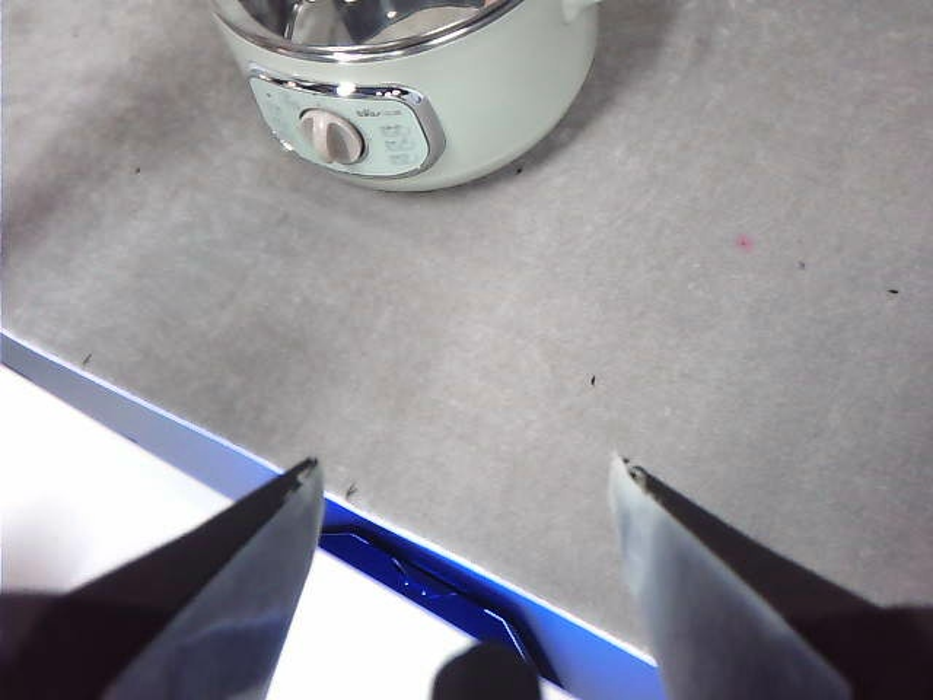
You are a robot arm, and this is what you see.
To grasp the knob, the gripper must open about 3.6 centimeters.
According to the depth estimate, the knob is 38.9 centimeters from the camera.
